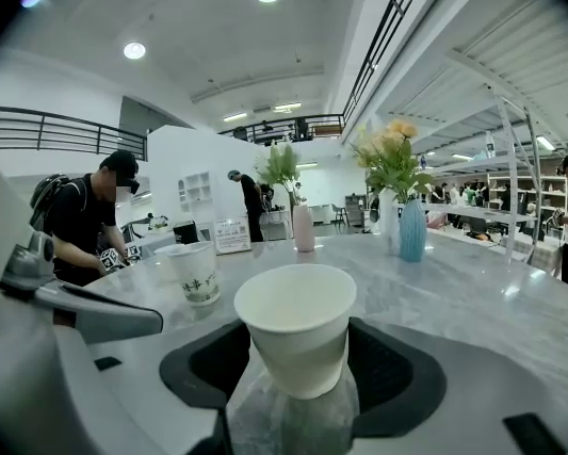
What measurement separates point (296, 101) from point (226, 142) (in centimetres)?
393.7

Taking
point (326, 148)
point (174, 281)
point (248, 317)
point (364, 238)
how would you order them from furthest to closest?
point (326, 148) > point (364, 238) > point (174, 281) > point (248, 317)

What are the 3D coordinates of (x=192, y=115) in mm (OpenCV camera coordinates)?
(-3404, -4149, 4978)

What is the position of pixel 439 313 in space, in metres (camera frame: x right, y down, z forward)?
(0.175, 0.095, 0.119)

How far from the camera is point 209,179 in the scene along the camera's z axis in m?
3.437

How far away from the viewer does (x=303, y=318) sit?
63 mm

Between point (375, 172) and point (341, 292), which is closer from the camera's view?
point (341, 292)

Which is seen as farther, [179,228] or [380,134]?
[179,228]

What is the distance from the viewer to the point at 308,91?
4.881m

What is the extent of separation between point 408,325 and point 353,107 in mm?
4974

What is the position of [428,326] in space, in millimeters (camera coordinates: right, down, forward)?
(148, 100, 109)

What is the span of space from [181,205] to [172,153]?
1.321 meters

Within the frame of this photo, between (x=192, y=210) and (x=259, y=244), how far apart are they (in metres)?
3.638

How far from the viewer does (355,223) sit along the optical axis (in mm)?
4754

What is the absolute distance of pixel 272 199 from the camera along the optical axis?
345.2cm

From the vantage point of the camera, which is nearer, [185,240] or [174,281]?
[174,281]

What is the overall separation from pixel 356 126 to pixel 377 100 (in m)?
1.229

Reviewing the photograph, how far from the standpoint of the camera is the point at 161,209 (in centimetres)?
354.1

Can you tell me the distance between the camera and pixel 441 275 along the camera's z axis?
191 millimetres

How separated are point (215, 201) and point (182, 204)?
2.810 feet

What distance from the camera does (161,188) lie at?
3.508 m

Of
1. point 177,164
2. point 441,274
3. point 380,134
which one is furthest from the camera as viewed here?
point 177,164

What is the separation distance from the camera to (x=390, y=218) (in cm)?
241.1
